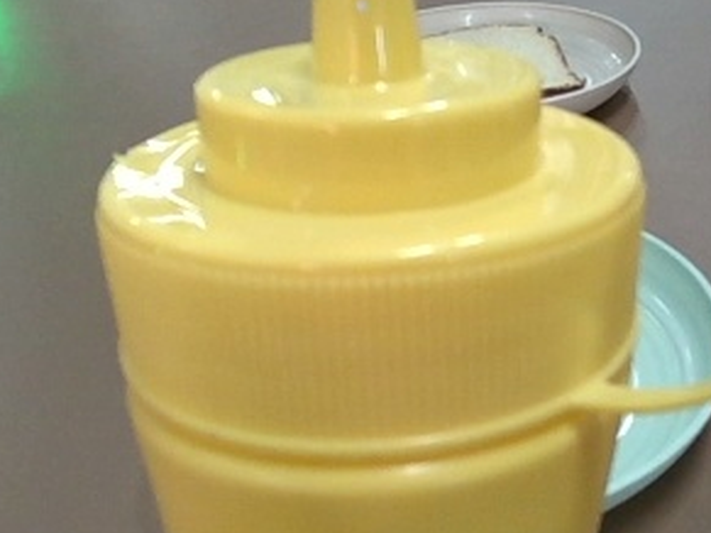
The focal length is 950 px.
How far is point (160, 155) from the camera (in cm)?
9.0
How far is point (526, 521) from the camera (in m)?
0.087
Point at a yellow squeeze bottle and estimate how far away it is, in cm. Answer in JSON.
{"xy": [375, 262], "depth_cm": 7.4}
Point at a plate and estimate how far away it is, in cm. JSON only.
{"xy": [597, 42], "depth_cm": 61.4}
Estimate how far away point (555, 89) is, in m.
0.543
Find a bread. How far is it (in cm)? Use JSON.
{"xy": [563, 79], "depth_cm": 55.5}
